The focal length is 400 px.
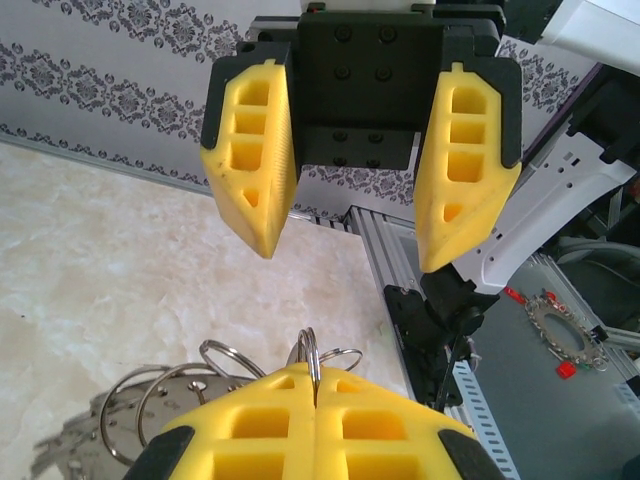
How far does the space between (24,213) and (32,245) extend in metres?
0.056

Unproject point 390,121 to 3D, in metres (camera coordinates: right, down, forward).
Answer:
(0.033, -0.053, 0.170)

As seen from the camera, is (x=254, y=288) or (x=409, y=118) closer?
(x=409, y=118)

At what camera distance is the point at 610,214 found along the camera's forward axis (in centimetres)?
329.8

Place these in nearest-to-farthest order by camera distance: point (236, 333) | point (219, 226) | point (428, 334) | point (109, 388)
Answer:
point (109, 388), point (236, 333), point (428, 334), point (219, 226)

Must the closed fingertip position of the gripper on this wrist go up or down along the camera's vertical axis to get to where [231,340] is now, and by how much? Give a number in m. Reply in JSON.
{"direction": "down", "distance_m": 0.080}

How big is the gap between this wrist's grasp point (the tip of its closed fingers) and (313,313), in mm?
455

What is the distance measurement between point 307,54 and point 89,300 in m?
0.391

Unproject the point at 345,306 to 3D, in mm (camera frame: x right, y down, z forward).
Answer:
(47, 93, 580)

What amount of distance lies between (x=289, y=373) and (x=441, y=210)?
0.065 m

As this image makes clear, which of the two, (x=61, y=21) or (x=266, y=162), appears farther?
(x=61, y=21)

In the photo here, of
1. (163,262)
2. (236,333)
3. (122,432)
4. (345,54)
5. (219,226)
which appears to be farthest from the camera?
(219,226)

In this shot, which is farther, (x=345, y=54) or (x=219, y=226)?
(x=219, y=226)

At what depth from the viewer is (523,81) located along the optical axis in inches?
26.36

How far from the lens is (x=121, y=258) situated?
1.590 feet

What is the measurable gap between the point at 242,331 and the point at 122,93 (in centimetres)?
42.1

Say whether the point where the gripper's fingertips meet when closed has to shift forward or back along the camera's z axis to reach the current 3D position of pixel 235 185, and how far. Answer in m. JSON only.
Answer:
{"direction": "forward", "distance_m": 0.030}

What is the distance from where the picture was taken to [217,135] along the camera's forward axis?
0.424 feet

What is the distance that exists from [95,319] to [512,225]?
0.466m

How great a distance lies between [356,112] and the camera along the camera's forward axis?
16.8cm

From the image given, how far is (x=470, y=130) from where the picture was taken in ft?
0.407

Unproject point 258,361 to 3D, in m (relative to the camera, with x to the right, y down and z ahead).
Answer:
(-0.063, 0.137, 0.455)

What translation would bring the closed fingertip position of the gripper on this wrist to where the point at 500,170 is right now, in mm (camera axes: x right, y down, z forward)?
(55, -56, 24)

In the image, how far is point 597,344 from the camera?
77.0 cm

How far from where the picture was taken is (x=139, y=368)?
1.297 ft

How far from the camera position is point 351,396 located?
0.247 ft

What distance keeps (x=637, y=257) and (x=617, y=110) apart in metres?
0.943
